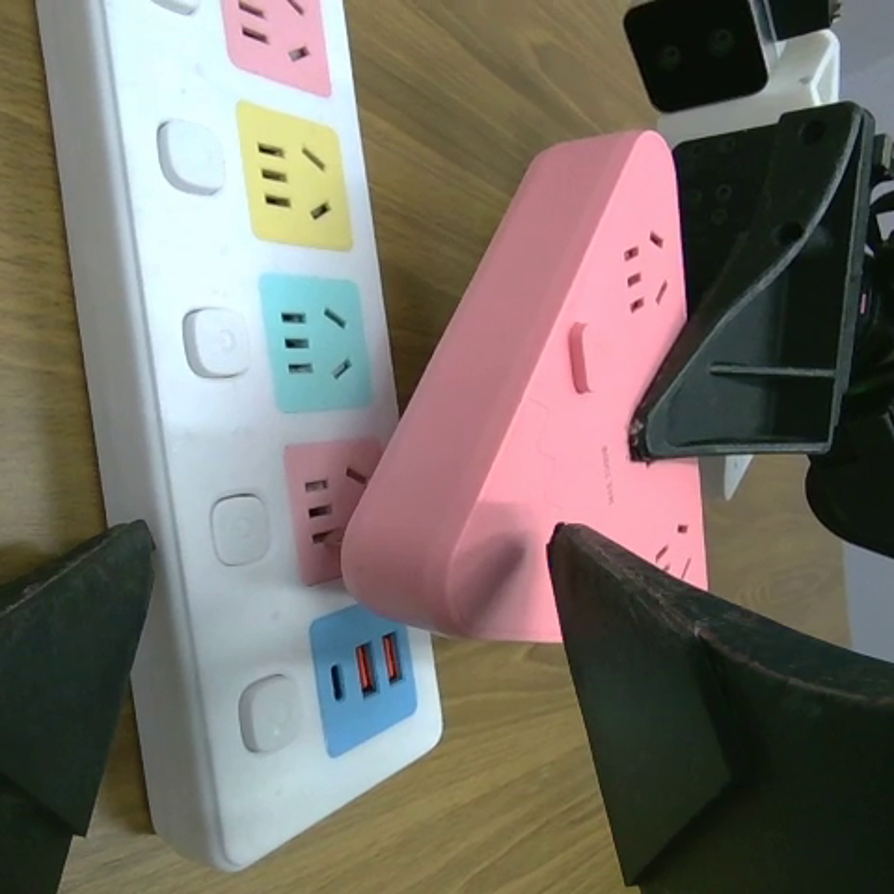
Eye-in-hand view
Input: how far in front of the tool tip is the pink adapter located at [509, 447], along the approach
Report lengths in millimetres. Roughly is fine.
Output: ~13mm
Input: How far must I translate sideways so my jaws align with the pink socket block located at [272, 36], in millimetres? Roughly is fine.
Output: left by 21mm
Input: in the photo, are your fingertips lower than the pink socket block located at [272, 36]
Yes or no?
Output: yes
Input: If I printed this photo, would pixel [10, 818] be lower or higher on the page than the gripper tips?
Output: lower
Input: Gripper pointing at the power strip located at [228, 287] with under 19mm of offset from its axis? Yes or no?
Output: no
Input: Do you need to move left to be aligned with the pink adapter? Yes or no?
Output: no
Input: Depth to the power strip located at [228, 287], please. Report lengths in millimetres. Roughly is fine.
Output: ~167mm
